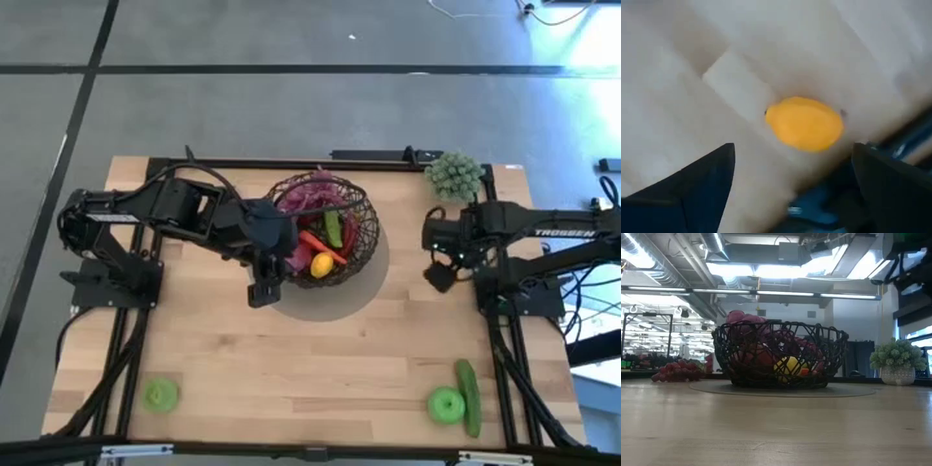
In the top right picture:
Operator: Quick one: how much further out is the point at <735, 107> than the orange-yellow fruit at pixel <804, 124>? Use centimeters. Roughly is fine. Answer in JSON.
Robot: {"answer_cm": 4}
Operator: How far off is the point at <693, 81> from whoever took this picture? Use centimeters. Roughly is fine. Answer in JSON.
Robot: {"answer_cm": 21}
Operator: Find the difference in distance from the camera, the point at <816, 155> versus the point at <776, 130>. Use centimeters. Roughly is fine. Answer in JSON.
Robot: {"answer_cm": 5}
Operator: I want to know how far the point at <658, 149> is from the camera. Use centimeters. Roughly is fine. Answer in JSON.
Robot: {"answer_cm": 23}
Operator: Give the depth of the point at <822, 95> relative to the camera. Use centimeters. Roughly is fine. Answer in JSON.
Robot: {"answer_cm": 21}
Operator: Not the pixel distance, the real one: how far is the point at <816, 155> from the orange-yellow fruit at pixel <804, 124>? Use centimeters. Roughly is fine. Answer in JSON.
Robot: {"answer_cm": 7}
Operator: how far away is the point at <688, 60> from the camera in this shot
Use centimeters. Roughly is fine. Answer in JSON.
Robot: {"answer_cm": 20}
